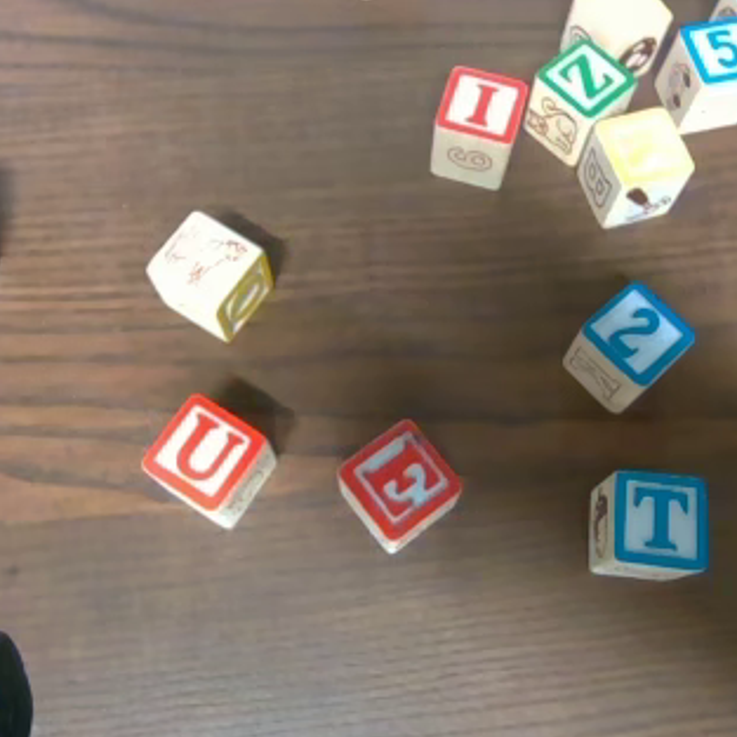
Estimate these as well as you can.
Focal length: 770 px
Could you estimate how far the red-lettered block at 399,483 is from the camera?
24.3 cm.
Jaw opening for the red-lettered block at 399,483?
3.1 cm.
